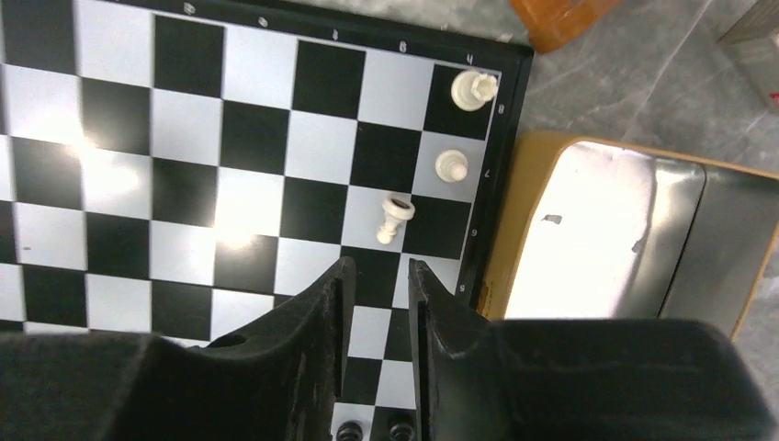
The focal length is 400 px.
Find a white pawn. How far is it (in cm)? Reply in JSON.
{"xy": [399, 209], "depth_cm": 19.4}
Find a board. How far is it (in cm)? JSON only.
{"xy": [220, 126], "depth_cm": 18.7}
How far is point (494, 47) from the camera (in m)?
0.186
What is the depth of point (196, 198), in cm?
19.5
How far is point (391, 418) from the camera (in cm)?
23.6
